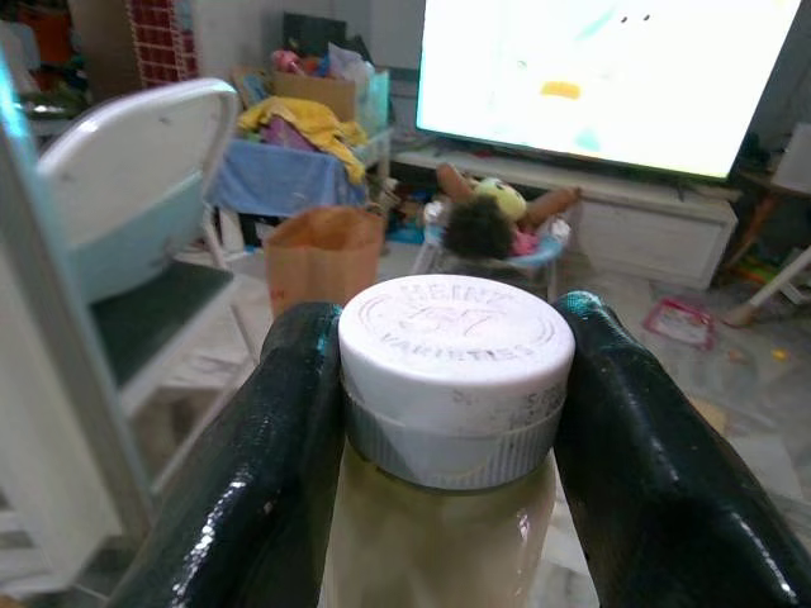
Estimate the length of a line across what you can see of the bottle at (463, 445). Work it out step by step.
Actual size ~ 3.0 cm
Opposite edges: (349, 439), (549, 450)
Size in the image = sqrt((549 - 349)**2 + (450 - 439)**2) = 200 px
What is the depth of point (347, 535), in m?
0.088
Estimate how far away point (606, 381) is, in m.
0.070
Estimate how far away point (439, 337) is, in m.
0.075
